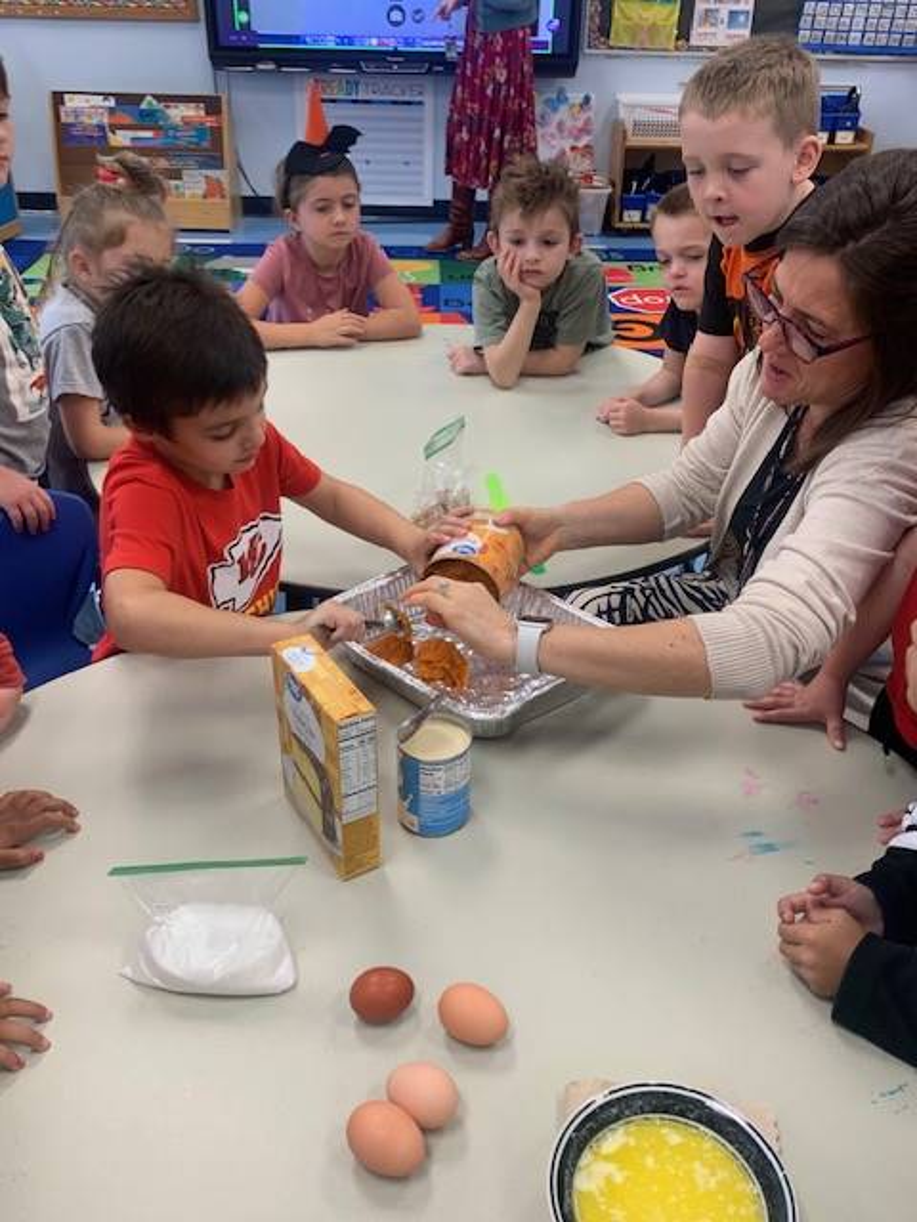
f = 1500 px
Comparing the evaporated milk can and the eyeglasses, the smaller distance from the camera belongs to the evaporated milk can.
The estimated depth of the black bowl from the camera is 1.08 metres.
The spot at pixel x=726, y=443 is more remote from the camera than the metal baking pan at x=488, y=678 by 0.30 metres.
